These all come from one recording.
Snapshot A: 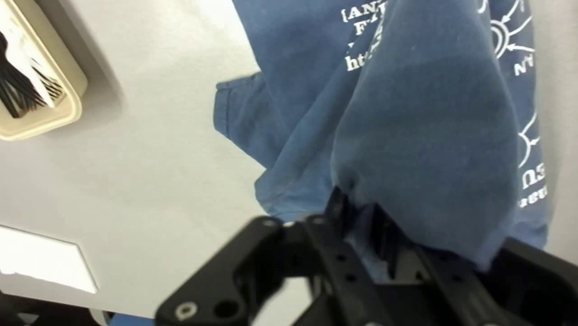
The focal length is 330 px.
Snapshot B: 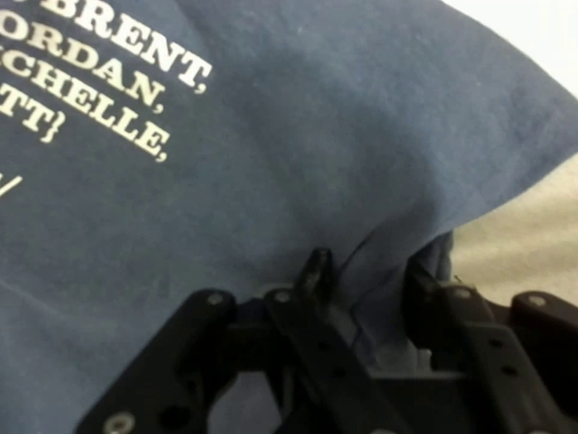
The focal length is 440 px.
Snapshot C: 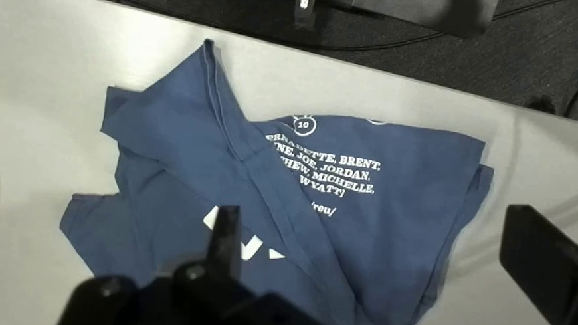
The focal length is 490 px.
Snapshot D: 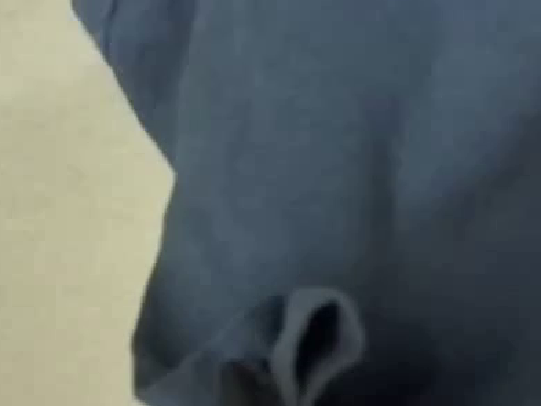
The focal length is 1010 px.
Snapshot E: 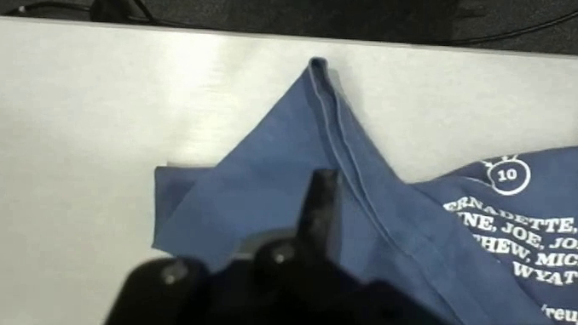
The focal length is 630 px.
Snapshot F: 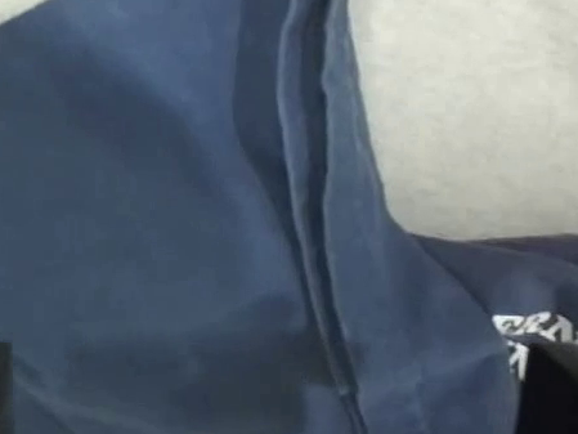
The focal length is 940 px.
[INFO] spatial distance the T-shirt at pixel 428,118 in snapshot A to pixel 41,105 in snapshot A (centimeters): 43.1
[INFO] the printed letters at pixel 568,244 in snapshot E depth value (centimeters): 39.0
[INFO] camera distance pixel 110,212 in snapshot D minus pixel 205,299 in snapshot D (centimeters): 15.9
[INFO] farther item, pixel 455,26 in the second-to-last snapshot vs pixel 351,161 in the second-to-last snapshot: pixel 455,26 in the second-to-last snapshot
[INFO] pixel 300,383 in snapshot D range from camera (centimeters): 15.7
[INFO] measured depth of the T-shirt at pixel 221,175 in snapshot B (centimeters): 15.5
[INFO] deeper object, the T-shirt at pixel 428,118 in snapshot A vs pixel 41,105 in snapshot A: pixel 41,105 in snapshot A
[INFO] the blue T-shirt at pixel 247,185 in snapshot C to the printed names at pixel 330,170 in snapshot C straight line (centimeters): 10.0
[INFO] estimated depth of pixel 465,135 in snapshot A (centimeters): 10.2
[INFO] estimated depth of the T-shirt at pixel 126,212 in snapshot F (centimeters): 25.2
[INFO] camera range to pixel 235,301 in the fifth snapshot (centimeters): 11.7
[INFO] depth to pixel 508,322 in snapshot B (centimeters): 11.6
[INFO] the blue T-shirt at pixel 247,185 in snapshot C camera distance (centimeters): 57.9
